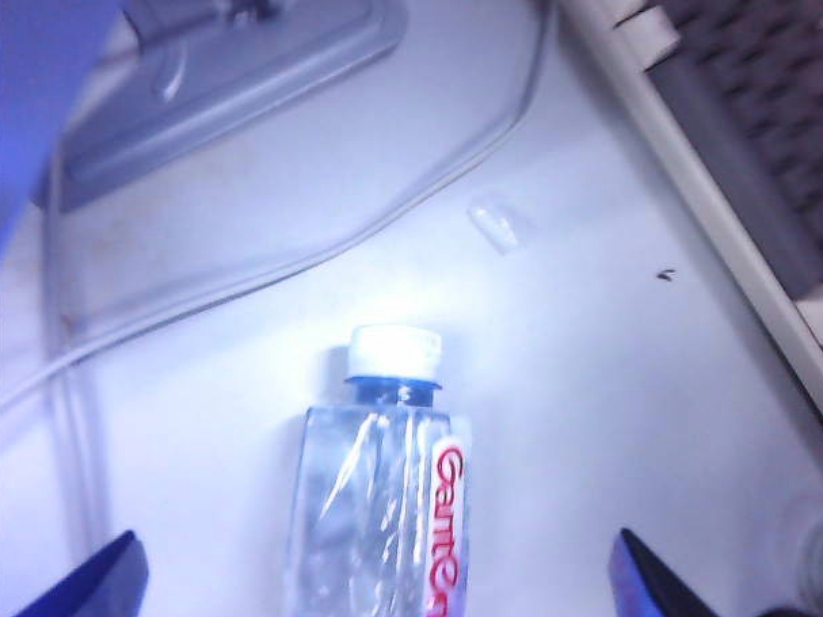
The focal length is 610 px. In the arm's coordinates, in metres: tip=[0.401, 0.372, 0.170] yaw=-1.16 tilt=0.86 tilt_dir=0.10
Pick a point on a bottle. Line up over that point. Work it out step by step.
Bottle: pixel (381, 496)
Going straight down, the gripper lands at: (302, 490)
Gap right in the picture ≈ 0.022 m
Gap up in the picture ≈ -0.001 m
Picture right, in the arm's axes = (cos(yaw), sin(yaw)) = (cos(-1.16), sin(-1.16)) = (0.399, -0.917)
Picture up, in the arm's axes = (-sin(yaw), cos(yaw)) = (0.917, 0.399)
Move = gap right × picture right + gap up × picture up = 0.022 × (0.399, -0.917) + (-0.001) × (0.917, 0.399) = (0.008, -0.021) m
Goal = tip + move = (0.401, 0.372) + (0.008, -0.021) = (0.409, 0.351) m
Length of the move = √(0.008² + (-0.021)²) = 0.022 m
Lined up before the move (within 0.02 m)? 0.022 ≥ 0.02, so no
